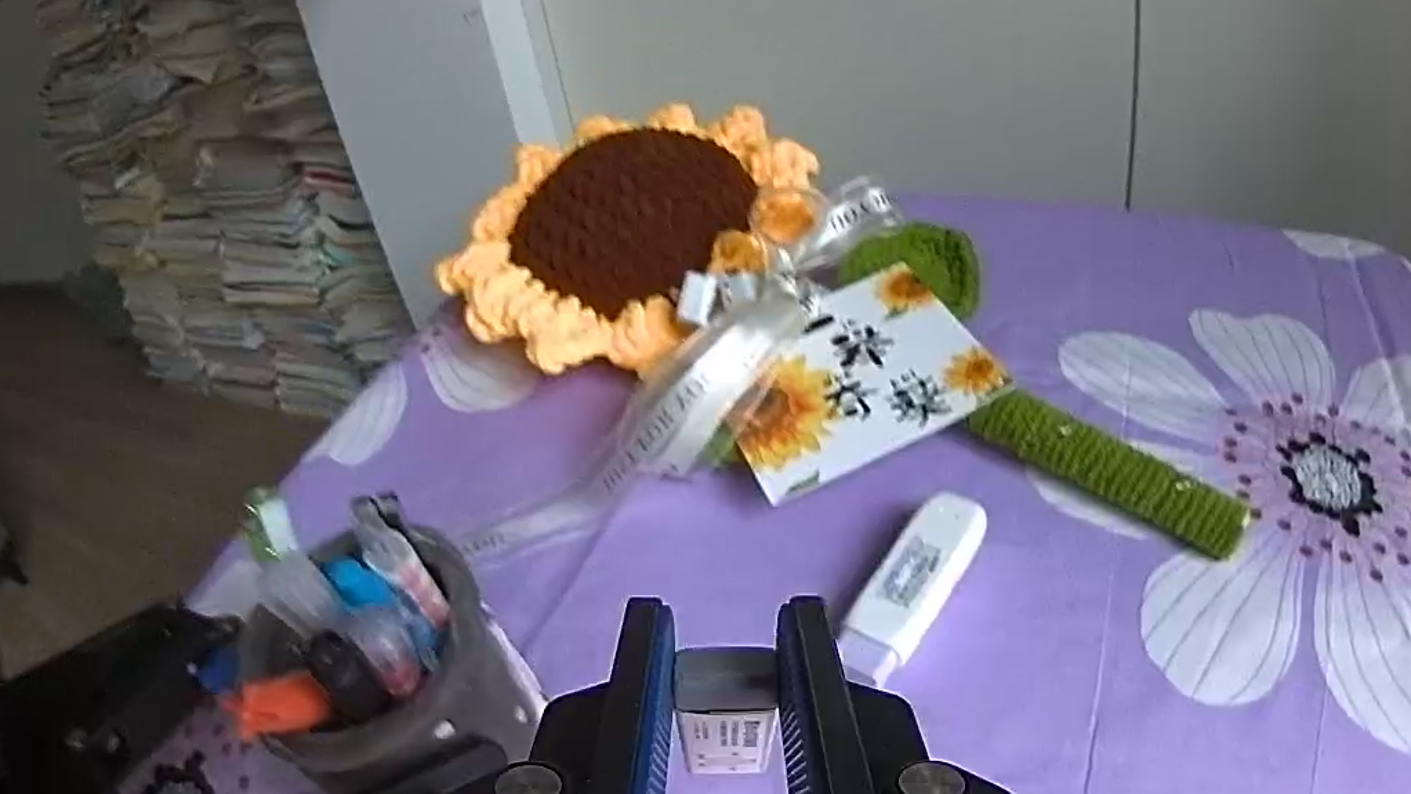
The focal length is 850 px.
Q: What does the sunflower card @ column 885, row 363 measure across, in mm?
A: about 103 mm
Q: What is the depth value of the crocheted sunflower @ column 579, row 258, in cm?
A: about 40.6 cm
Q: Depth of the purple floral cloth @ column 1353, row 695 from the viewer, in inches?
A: about 8.6 in
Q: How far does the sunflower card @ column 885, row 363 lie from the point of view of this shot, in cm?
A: about 34.8 cm
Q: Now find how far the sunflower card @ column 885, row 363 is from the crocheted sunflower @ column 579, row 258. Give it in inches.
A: about 6.2 in
